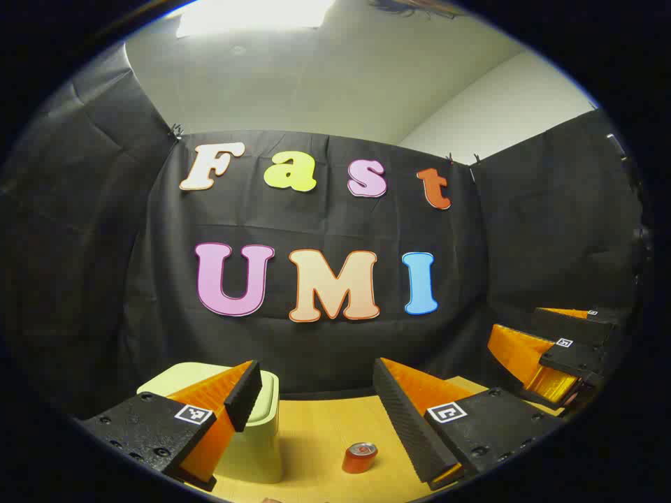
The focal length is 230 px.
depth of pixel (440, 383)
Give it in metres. 0.094
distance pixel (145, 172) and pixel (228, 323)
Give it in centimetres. 82.3
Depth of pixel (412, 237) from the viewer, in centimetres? 88.2
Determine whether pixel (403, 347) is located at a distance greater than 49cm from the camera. Yes
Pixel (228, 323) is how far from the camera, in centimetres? 67.5
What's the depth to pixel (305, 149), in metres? 0.948
